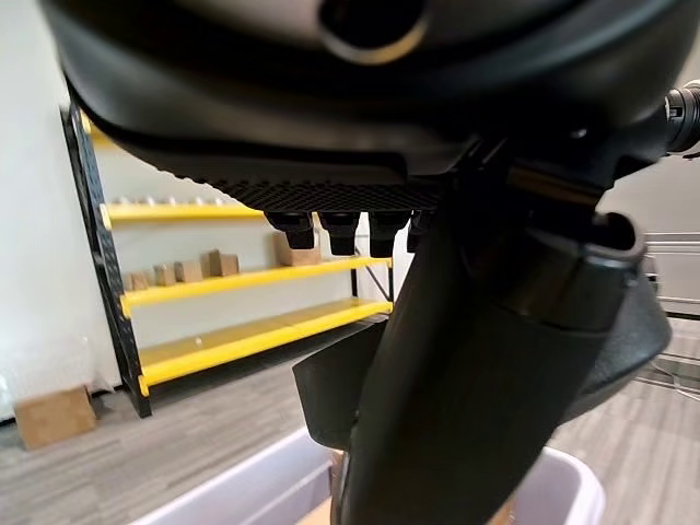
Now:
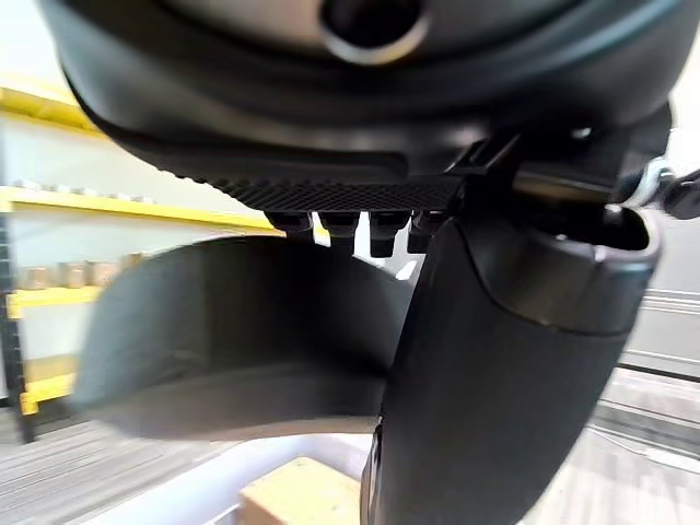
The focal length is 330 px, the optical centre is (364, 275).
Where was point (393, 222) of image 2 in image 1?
on the gripper
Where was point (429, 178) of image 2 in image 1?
on the gripper
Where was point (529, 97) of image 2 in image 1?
on the gripper
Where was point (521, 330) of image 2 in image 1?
on the gripper
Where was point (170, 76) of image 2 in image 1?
on the gripper
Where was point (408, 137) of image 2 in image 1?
on the gripper
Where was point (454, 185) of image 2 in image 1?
on the gripper
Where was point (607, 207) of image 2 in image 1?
on the gripper
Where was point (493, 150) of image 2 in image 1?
on the gripper
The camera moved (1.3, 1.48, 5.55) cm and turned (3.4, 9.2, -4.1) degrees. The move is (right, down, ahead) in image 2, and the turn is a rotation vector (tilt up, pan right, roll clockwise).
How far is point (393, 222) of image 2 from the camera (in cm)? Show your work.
Same point in image 1: it moves with the camera, so can't triangulate
Depth by eye: about 10.9 cm
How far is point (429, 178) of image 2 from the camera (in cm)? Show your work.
Same point in image 1: it moves with the camera, so can't triangulate
Depth by eye: about 6.9 cm
